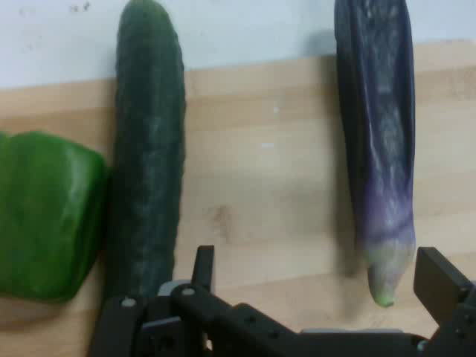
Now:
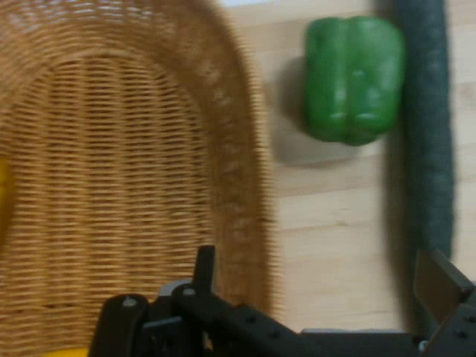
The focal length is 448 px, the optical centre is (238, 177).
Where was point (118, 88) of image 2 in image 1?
out of view
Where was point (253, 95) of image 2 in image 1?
out of view
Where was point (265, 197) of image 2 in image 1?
out of view
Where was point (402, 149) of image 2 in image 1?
hidden
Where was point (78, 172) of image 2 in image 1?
out of view
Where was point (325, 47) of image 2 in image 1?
out of view
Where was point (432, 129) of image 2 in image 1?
[135, 289]
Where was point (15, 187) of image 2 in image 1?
out of view
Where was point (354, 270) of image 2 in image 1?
out of view
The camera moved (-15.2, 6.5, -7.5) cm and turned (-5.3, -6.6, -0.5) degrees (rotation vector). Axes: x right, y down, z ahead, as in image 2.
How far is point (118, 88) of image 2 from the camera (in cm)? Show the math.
In image 1: out of view, so can't triangulate
Depth ≈ 35.9 cm
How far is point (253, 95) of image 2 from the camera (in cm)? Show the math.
In image 1: out of view, so can't triangulate
Depth ≈ 27.1 cm
